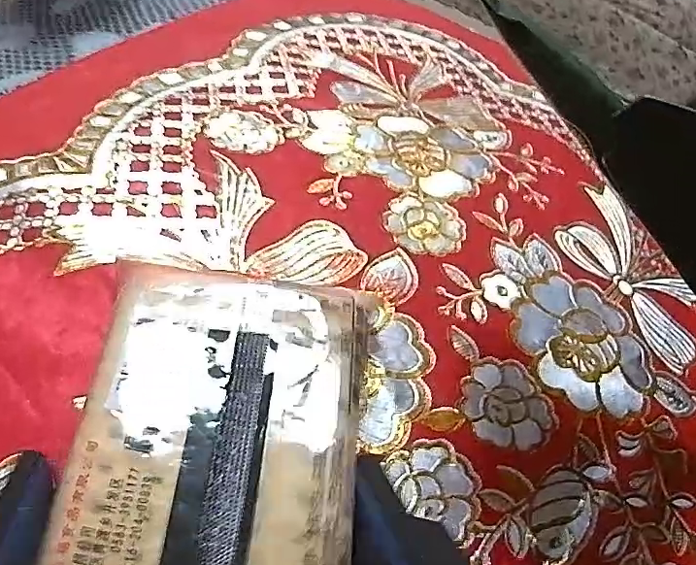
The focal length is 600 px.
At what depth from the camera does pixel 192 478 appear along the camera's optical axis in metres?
0.100

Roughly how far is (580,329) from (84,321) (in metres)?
0.146

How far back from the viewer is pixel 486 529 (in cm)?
13.0

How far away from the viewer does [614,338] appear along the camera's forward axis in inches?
7.10

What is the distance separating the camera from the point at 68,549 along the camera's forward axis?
87mm

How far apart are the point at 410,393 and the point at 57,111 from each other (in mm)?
165

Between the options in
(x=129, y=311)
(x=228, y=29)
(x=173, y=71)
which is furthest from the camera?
(x=228, y=29)

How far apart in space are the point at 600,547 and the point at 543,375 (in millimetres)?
51

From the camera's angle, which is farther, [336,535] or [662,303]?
[662,303]

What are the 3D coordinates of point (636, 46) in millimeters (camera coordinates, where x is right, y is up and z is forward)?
(1151, 887, 1978)

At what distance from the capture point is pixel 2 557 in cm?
7.2

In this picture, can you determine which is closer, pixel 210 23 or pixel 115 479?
pixel 115 479

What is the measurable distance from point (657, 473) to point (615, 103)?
0.352 ft

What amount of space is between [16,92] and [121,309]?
14.7cm

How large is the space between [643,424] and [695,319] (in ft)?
0.205

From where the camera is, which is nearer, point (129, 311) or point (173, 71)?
point (129, 311)

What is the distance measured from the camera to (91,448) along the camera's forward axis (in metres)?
0.100

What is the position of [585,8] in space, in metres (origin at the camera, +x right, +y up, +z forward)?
(0.962, 1.025, 1.993)

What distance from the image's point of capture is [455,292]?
0.177 metres

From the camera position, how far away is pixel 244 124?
0.213 metres

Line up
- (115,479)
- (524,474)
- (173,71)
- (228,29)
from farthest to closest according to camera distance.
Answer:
1. (228,29)
2. (173,71)
3. (524,474)
4. (115,479)

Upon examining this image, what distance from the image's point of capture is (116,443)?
0.102 meters

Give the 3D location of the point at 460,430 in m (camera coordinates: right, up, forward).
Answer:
(0.029, -0.036, 0.146)
